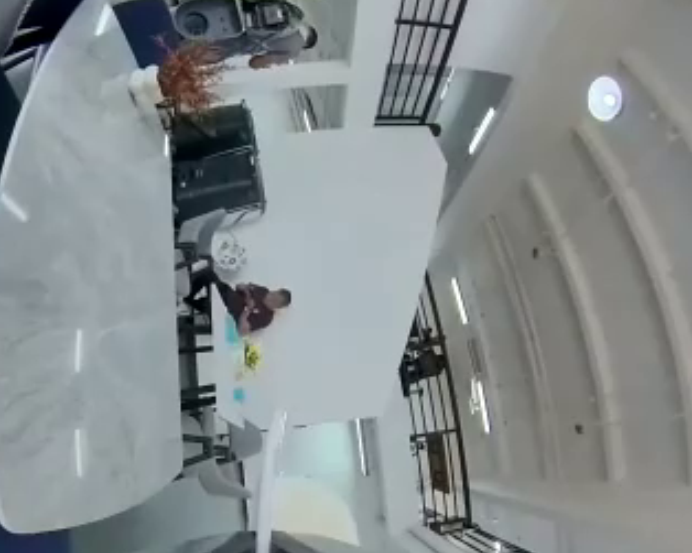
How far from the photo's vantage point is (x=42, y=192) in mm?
350

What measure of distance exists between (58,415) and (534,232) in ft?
25.103

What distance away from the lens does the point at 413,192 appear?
15.331 ft

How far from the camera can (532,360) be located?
254.68 inches

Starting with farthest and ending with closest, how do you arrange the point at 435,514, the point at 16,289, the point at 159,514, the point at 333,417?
the point at 435,514, the point at 333,417, the point at 159,514, the point at 16,289

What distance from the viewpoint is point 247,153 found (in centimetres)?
359.5

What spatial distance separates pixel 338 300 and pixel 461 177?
4.426 metres

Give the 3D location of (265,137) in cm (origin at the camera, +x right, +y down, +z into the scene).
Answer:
(-101.6, -193.9, 454.2)

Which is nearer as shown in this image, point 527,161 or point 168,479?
point 168,479

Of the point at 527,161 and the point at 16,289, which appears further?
the point at 527,161

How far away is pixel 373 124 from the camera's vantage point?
16.733ft

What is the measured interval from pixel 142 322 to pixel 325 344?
299.4 cm

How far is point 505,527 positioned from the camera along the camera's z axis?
5253mm

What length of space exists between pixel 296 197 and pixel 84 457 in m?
4.085

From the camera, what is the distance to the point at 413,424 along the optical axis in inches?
199.34

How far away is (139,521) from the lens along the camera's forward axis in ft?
5.047

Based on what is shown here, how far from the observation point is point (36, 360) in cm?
27.5

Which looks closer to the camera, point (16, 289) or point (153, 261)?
point (16, 289)

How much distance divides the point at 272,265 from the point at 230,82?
2.390 metres

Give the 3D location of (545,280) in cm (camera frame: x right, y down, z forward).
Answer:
(384.1, -6.5, 641.9)

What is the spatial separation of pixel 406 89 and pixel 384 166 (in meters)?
1.279

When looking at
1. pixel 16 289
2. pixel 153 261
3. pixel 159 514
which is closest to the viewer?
pixel 16 289

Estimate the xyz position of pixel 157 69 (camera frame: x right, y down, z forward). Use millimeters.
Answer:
(-454, -586, 776)
